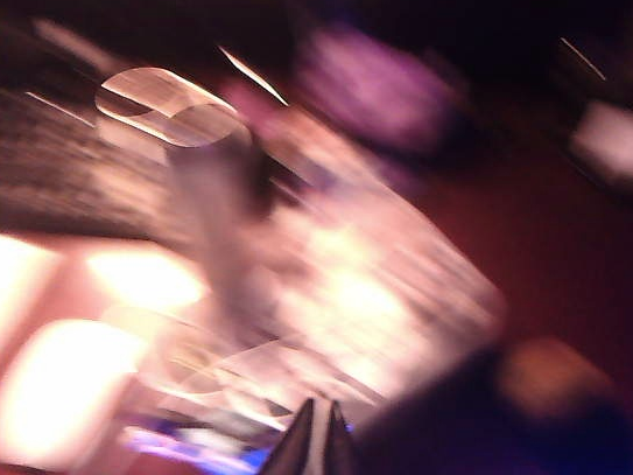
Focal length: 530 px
Say how far the tool tip is from the pale translucent box at <352, 301>. approx 11.8 in
